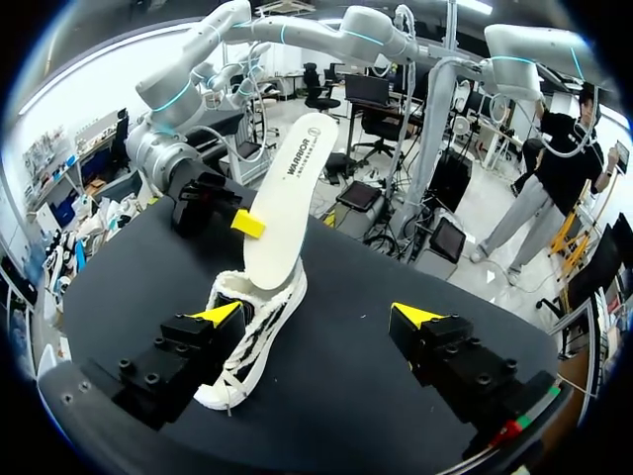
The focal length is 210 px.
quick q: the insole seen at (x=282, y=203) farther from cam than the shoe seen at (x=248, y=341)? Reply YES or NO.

YES

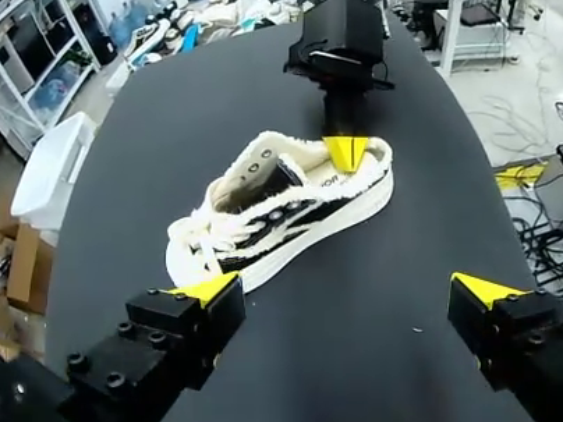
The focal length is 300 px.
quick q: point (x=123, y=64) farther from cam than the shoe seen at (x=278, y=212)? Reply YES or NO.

YES

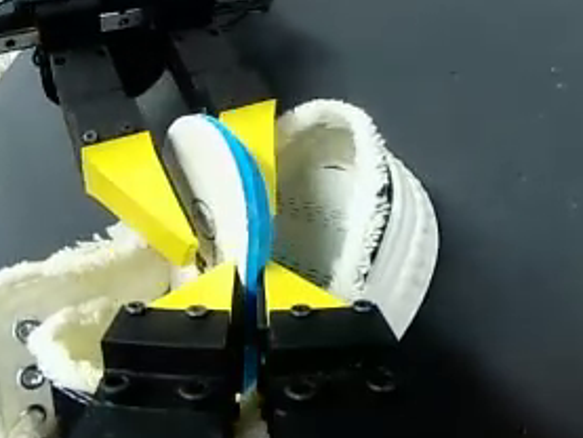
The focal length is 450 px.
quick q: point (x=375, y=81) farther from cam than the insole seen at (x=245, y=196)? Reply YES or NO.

YES

